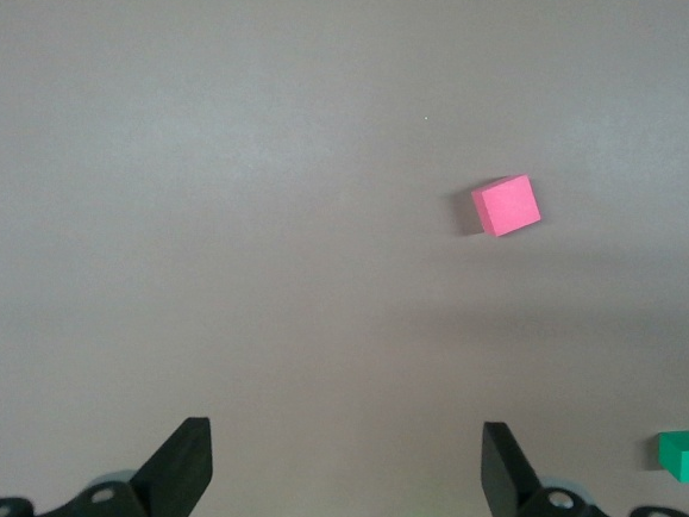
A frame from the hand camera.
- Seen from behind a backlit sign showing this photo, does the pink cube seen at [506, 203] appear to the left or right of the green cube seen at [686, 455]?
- right
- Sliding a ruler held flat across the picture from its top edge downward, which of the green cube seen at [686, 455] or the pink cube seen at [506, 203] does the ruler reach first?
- the pink cube
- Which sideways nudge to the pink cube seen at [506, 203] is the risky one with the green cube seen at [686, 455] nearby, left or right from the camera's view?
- right
